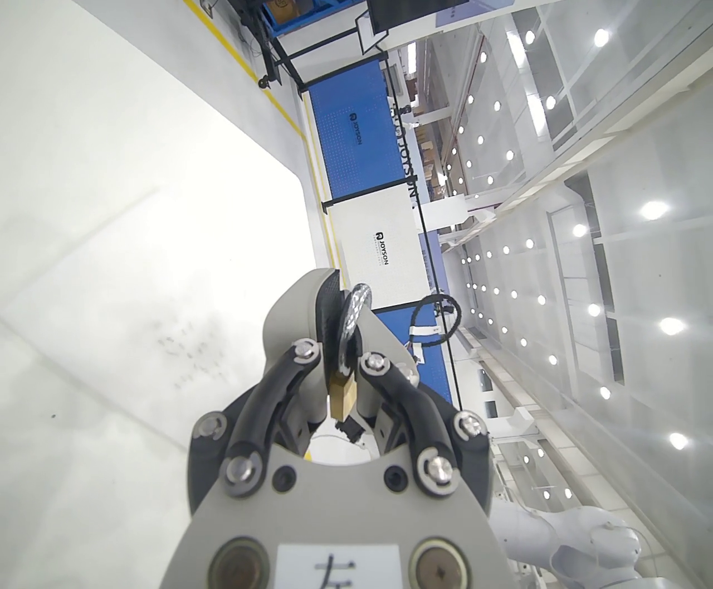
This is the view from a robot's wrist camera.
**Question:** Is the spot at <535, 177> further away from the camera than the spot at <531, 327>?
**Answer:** no

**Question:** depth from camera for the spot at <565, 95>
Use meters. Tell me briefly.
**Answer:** 4.93m, roughly.

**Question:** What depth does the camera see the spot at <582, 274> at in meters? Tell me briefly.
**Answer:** 5.69m, roughly.

